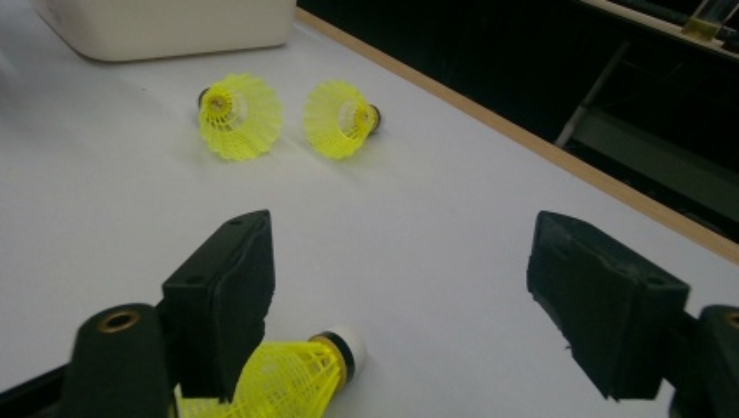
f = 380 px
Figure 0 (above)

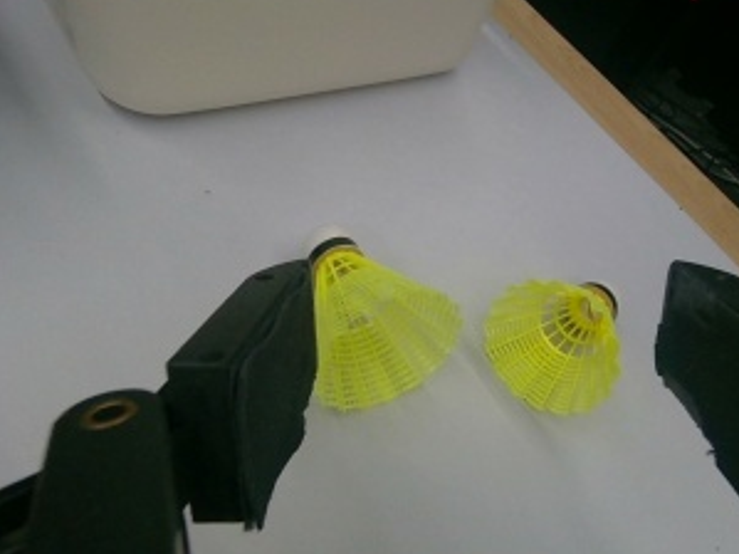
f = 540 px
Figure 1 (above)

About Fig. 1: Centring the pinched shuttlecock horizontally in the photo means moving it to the left.
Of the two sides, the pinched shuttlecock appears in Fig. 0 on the left.
